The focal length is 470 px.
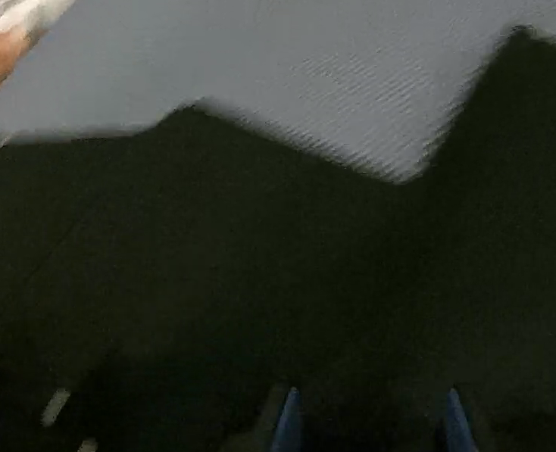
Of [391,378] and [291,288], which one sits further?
[291,288]

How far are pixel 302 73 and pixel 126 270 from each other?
0.547 ft

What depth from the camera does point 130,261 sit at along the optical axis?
252mm

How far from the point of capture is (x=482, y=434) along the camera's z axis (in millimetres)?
90

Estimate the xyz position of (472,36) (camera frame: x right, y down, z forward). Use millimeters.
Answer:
(120, -127, 269)

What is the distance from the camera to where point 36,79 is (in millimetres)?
502

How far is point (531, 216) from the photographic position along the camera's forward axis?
18.8cm

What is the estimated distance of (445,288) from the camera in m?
0.184

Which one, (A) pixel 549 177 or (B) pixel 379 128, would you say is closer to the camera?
(A) pixel 549 177

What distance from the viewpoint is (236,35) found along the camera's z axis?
361 mm

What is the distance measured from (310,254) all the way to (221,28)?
255 mm

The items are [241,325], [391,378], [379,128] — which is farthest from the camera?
[379,128]

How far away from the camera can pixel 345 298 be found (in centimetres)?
19.6

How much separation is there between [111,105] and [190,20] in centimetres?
11.0

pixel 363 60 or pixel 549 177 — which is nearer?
pixel 549 177

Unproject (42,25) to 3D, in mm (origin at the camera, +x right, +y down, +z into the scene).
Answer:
(-360, -296, 586)

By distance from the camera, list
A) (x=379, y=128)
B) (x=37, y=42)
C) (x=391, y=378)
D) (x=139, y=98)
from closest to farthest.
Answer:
(x=391, y=378) < (x=379, y=128) < (x=139, y=98) < (x=37, y=42)

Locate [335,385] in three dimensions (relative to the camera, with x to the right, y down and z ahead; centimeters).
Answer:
(2.1, 6.2, 17.4)

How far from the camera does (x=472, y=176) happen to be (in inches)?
8.34

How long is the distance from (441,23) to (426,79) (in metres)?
0.062

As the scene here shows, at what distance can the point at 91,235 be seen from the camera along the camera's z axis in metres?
0.277

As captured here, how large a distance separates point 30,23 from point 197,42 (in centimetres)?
38.8

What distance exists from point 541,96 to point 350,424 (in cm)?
20.0
